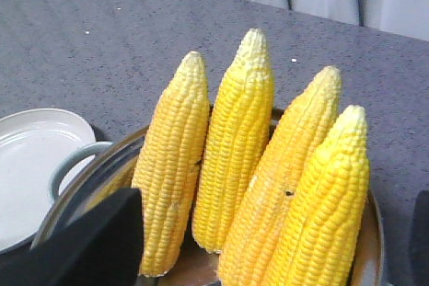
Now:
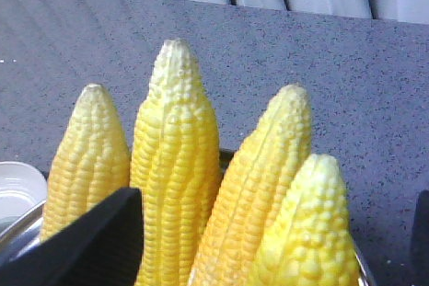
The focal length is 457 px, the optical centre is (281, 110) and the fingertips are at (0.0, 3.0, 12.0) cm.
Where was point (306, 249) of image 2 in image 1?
[344, 155]
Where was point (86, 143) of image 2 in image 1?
[188, 90]
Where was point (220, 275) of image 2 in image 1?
[277, 178]
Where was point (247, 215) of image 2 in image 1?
[297, 142]
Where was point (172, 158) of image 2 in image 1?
[248, 105]
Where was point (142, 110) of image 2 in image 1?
[229, 72]
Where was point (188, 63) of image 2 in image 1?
[264, 45]
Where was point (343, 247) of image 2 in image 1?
[363, 157]
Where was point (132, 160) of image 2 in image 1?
[215, 105]
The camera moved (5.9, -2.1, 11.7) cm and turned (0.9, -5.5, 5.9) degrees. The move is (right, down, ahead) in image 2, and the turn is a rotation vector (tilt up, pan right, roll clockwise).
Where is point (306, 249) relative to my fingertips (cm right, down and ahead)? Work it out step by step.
In image 1: (344, 155)
Lens distortion: small
Corrected for the turn = (344, 155) rotated by (-0.9, 5.5, -5.9) degrees = (394, 154)
Disparity in y = 154 − 249 = -95 px
Pixels from centre = 154 − 110 = 44 px
Depth = (focal length × move down − pixels from centre × move ahead) ÷ disparity = (457 × (-2.1) − 44 × 11.7) ÷ (-95) = (-959.7 − 514.8) ÷ (-95) = -1474.5 ÷ (-95) = 15.5 cm
Right of the camera = (x − centre x) × depth ÷ focal length = (306 − 281) × 15.5 ÷ 457 = 0.8 cm
Down from the camera = (y − centre y) × depth ÷ focal length = (249 − 110) × 15.5 ÷ 457 = 4.7 cm
From the fingertips = (right, down, depth) − fingertips = (0.8, 4.7, 15.5) − (0.0, 3.0, 12.0) = (0.8, 1.7, 3.5) cm
If I closed now, would that point be between the fingertips? no
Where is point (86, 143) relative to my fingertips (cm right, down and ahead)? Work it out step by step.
In image 1: (188, 90)
Lens distortion: small
Corrected for the turn = (188, 90) rotated by (-0.9, 5.5, -5.9) degrees = (232, 105)
Disparity in x = 232 − 86 = 146 px
Pixels from centre = 232 − 281 = -49 px
Depth = (focal length × move right − pixels from centre × move ahead) ÷ disparity = (457 × 5.9 − (-49) × 11.7) ÷ 146 = (2696.3 − (-573.3)) ÷ 146 = 3269.6 ÷ 146 = 22.4 cm
Right of the camera = (x − centre x) × depth ÷ focal length = (86 − 281) × 22.4 ÷ 457 = -9.6 cm
Down from the camera = (y − centre y) × depth ÷ focal length = (143 − 110) × 22.4 ÷ 457 = 1.6 cm
From the fingertips = (right, down, depth) − fingertips = (-9.6, 1.6, 22.4) − (0.0, 3.0, 12.0) = (-9.6, -1.4, 10.4) cm
If I closed now, would that point be between the fingertips? no
